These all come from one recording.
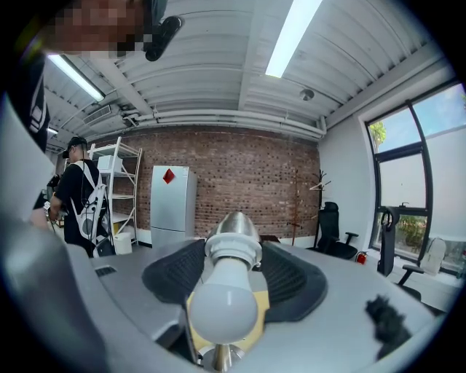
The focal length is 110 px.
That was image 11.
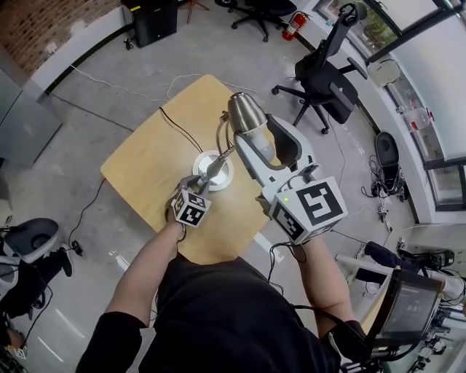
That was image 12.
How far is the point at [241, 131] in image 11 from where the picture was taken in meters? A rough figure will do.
2.1
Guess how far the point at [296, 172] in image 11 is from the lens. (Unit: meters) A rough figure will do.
2.0
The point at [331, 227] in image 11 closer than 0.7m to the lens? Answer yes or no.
No.
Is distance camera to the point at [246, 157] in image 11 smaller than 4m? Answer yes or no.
Yes.
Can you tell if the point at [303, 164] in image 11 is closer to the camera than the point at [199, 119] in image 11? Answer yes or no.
No.
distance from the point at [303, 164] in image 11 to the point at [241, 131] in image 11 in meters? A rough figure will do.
1.5
